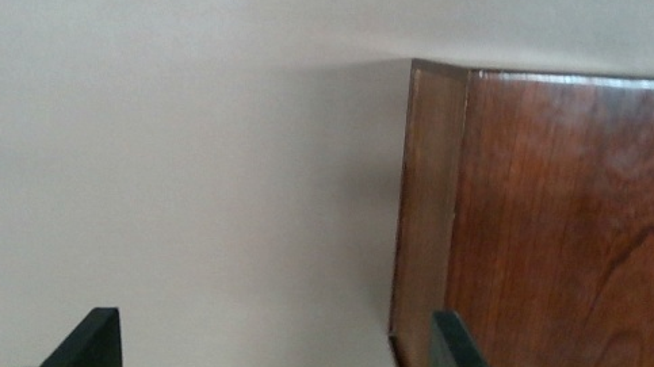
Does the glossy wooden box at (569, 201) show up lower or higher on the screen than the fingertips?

Higher

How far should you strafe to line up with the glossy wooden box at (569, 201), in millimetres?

Right by 212 millimetres

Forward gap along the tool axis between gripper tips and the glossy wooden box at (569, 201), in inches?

9.4 inches

